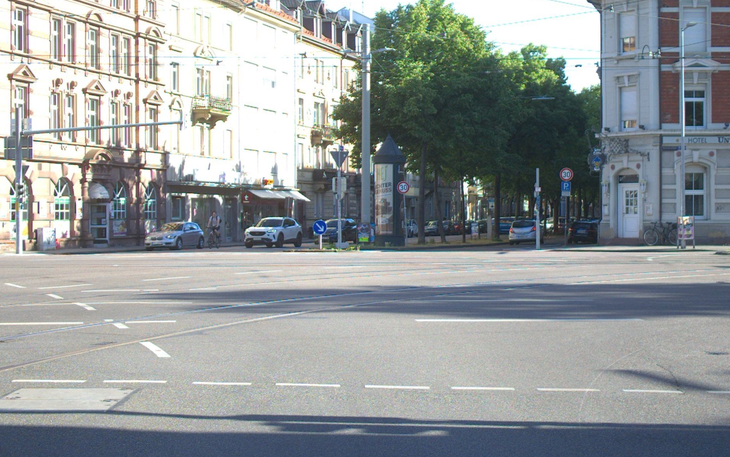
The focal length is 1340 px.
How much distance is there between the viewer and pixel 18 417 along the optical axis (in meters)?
9.13

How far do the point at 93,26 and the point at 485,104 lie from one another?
2030 cm

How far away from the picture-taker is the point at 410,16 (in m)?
70.5

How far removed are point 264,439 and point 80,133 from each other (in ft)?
196

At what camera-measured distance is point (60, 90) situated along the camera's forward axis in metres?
64.3

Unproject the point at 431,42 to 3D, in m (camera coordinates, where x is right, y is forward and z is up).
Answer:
(3.43, 68.84, 9.49)

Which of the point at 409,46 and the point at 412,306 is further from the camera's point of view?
the point at 409,46

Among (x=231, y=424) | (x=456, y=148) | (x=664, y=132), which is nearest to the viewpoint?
(x=231, y=424)

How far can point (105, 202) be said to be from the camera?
69643mm

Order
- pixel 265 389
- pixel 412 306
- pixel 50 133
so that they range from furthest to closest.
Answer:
pixel 50 133 > pixel 412 306 > pixel 265 389

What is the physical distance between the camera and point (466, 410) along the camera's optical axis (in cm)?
989

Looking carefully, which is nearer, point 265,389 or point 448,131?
point 265,389

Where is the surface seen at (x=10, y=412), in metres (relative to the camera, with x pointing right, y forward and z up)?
(-2.45, 9.26, -1.26)

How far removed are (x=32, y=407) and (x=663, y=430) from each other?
173 inches

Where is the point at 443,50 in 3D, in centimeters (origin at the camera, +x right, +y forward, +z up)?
(414, 7054, 928)

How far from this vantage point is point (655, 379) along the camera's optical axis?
1182 cm

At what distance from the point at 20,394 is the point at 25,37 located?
53.3 meters

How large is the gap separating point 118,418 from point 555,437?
115 inches

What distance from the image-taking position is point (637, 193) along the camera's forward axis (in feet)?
194

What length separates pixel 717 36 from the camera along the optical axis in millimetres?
57572

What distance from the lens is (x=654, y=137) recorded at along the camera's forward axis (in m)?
57.9

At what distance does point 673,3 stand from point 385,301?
135 ft

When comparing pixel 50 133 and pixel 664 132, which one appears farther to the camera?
pixel 50 133
